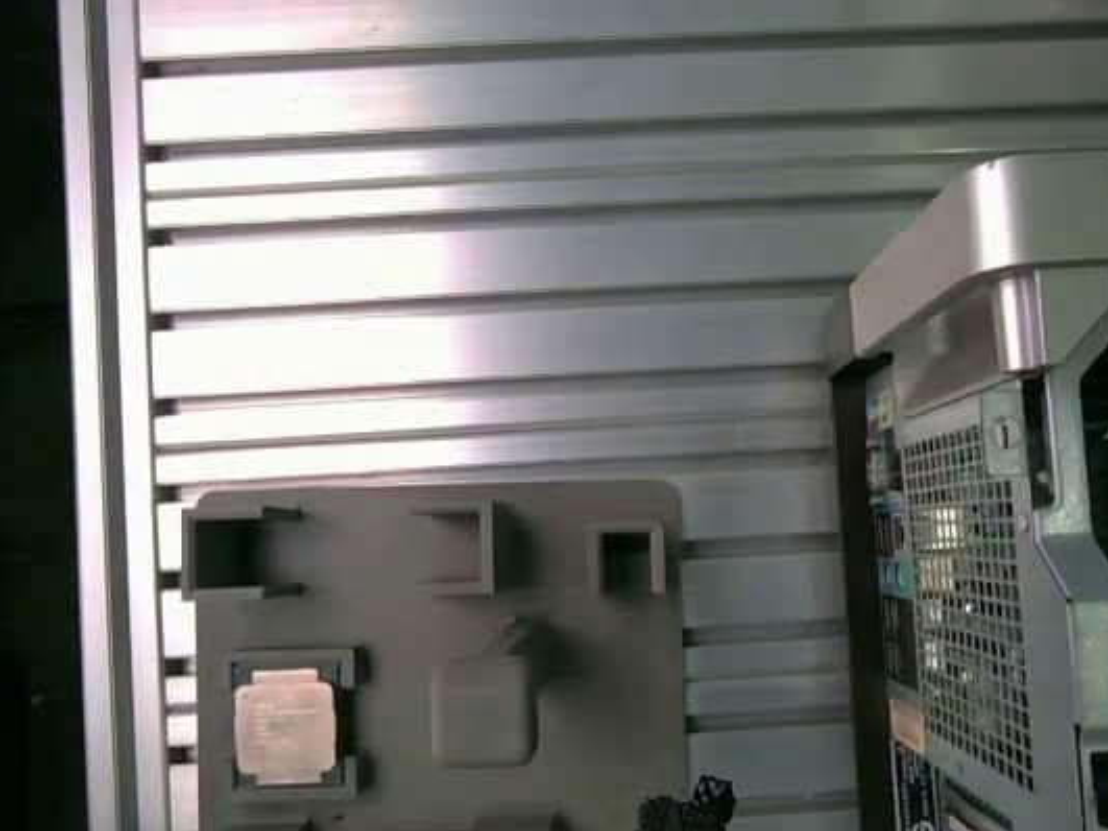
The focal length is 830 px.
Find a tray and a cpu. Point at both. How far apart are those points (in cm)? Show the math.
Tray: at (572, 690), depth: about 37.3 cm
Cpu: at (284, 729), depth: about 35.5 cm
Offset across the image: about 12.4 cm
Depth offset = 37.3 - 35.5 = 1.8 cm
Straight-line distance = sqrt(offset across the image^2 + depth offset^2) = sqrt(12.4^2 + 1.8^2) = 12.5 cm
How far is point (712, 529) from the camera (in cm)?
38.3
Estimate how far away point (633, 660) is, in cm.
37.4
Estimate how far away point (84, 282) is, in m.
0.379
